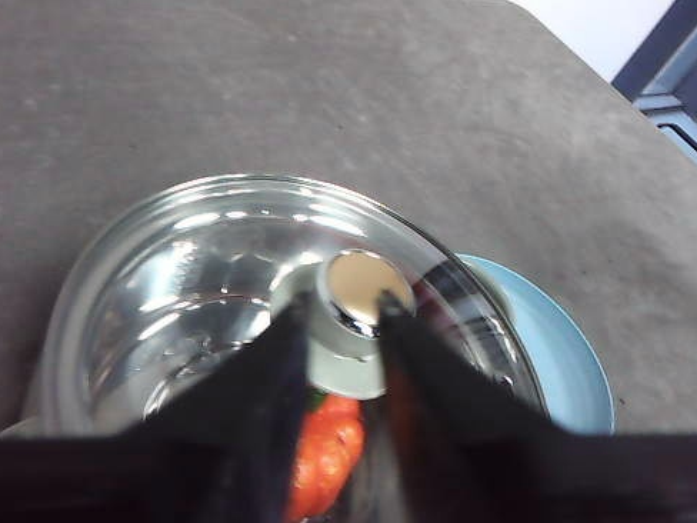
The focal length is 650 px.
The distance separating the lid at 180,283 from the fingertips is 24.5 centimeters.
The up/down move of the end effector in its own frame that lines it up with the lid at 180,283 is 10.7 centimeters down.
